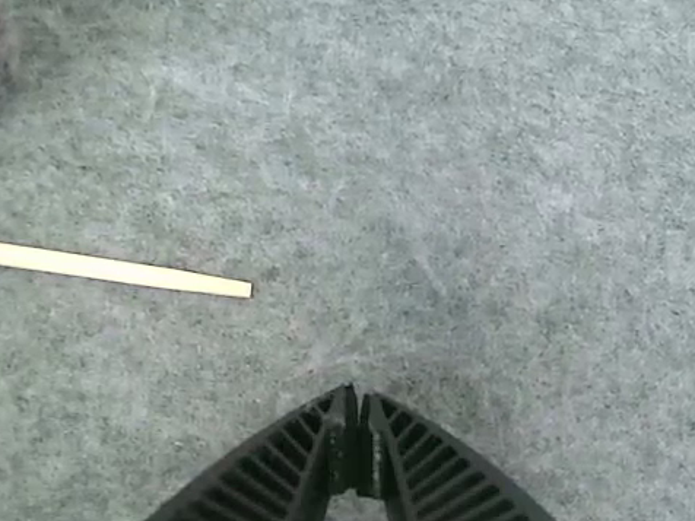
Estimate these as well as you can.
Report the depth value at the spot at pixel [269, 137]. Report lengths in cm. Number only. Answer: 21.1
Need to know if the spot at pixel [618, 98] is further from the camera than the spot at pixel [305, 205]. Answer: yep
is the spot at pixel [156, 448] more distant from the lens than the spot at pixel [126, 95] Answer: nope
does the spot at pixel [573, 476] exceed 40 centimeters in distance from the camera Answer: nope
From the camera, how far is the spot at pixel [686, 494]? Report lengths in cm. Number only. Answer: 19.8
